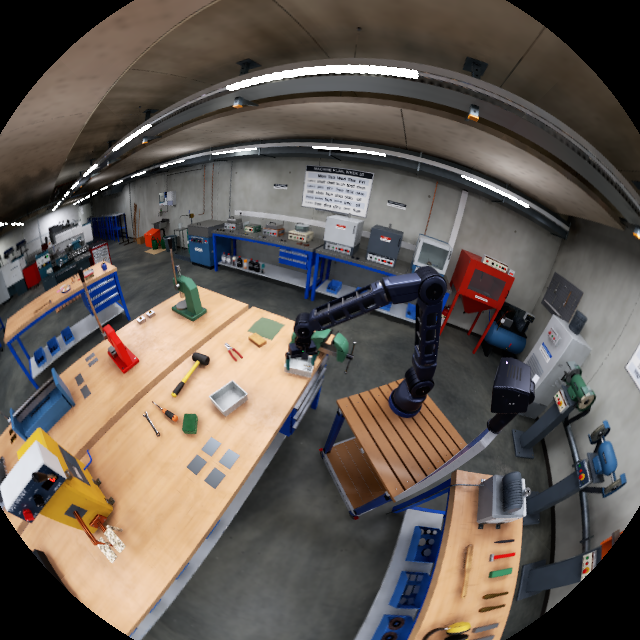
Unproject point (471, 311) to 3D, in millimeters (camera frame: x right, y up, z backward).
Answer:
(2361, 132, -2922)

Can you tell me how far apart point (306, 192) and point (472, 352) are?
3.892 meters

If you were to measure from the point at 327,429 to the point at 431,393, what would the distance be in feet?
4.348

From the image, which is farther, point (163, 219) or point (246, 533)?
point (163, 219)

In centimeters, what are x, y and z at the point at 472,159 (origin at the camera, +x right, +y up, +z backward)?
(169.8, 178.7, -160.8)

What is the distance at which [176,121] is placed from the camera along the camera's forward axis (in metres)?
1.308

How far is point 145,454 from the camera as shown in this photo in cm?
64.2

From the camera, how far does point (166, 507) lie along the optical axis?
49.2 centimetres

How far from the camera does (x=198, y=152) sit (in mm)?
3194

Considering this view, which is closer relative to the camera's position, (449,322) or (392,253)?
(392,253)

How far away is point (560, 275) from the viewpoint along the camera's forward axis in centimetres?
199.0

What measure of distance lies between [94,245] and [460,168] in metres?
7.689

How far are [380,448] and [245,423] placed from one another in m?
0.648

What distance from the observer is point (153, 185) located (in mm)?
4646

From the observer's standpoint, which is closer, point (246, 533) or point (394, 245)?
point (246, 533)

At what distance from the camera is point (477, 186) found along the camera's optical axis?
2033 mm

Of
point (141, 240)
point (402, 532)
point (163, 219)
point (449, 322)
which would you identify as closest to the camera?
point (402, 532)

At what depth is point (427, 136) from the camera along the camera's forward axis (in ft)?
4.851

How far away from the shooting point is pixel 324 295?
3.902m

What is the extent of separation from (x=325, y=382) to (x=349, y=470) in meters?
1.035

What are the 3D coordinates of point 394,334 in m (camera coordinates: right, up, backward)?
(1.109, -0.216, -3.189)

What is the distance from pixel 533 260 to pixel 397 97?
126.51 inches

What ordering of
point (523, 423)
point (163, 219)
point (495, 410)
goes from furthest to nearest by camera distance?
point (163, 219) → point (523, 423) → point (495, 410)
